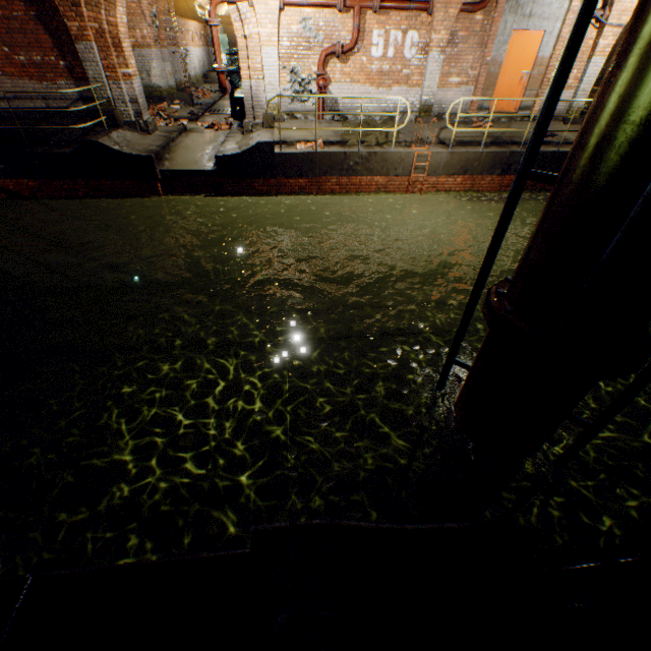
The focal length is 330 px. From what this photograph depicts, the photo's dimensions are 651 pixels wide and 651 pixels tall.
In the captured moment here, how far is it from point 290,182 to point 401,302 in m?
5.61

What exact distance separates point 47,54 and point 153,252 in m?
5.81

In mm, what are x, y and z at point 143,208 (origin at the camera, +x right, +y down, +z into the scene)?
(-5508, -3564, 9875)

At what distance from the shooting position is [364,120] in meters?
10.7

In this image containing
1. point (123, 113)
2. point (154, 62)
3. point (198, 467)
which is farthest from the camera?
point (154, 62)

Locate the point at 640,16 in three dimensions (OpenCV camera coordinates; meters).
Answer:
(1.70, -1.67, 1.76)

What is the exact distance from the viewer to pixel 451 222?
36.9 feet

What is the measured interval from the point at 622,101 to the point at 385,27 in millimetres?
10637

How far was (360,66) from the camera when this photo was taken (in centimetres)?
1002

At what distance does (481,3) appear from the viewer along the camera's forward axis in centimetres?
927

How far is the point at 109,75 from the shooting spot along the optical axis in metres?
9.45

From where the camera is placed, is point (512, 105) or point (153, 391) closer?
point (153, 391)

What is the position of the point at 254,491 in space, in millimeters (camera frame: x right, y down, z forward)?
(-1555, 3658, 7160)

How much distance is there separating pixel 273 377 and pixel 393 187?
6991 mm

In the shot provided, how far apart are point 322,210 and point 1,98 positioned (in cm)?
996

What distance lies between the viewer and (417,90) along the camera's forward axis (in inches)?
416

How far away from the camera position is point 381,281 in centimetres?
1231

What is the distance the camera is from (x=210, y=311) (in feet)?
37.1

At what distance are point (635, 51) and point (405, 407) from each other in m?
8.32

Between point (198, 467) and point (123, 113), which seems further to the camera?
point (123, 113)

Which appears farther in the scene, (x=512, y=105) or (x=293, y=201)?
(x=512, y=105)

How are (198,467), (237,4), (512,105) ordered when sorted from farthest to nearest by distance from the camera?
(512,105) > (237,4) > (198,467)

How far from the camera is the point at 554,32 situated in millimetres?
9898
